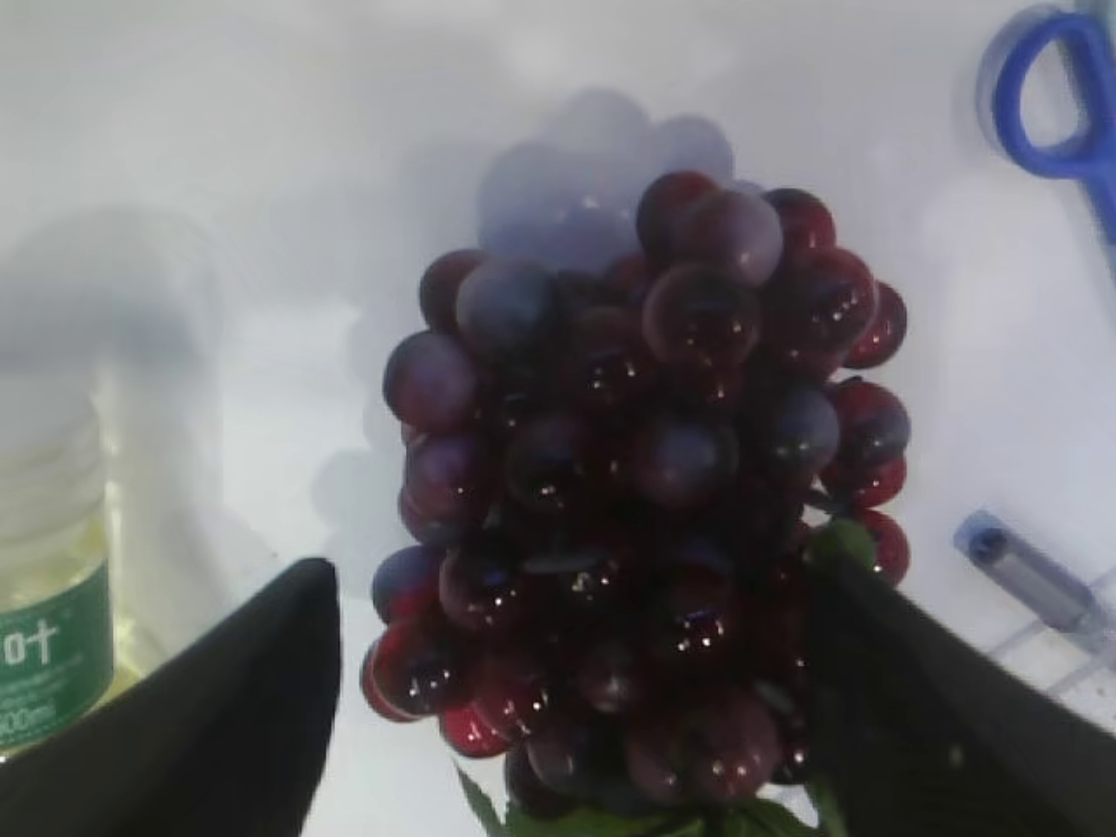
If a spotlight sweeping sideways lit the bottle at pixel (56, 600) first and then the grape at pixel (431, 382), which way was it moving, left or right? right
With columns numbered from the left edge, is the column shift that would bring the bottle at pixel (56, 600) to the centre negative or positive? positive
